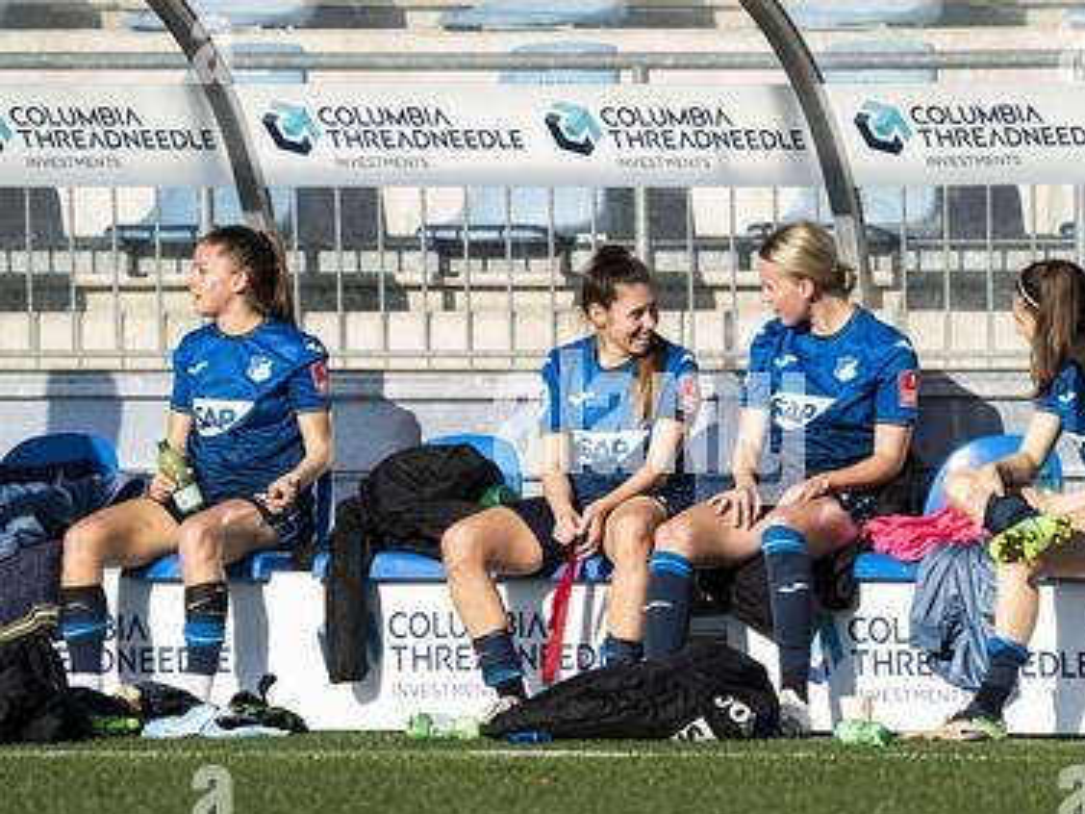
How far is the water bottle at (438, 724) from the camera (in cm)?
1051.6
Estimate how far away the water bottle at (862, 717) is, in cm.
1002.3
